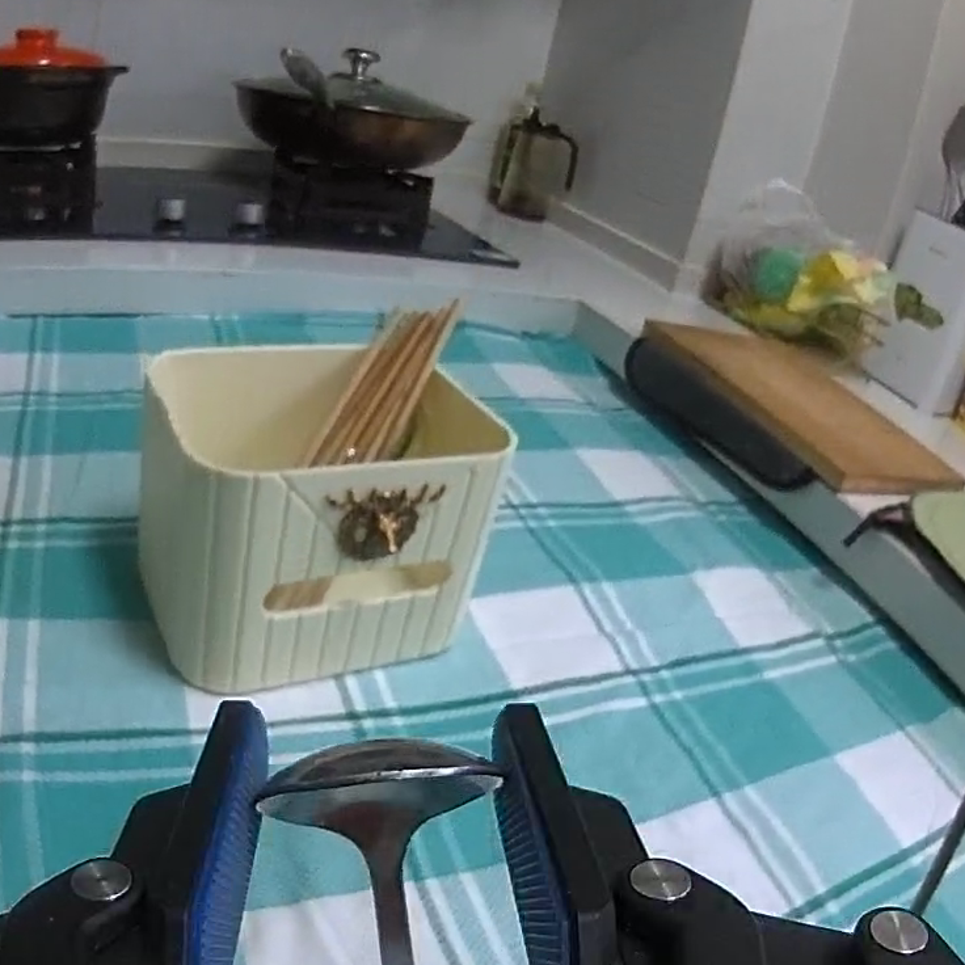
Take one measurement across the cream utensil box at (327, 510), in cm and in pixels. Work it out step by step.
Actual span: about 17.8 cm
Endpoints: (327, 346), (327, 675)
Span in pixels = 675 - 346 = 329 px
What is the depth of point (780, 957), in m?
0.066
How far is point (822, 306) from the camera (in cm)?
86.3
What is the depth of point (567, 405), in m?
0.749
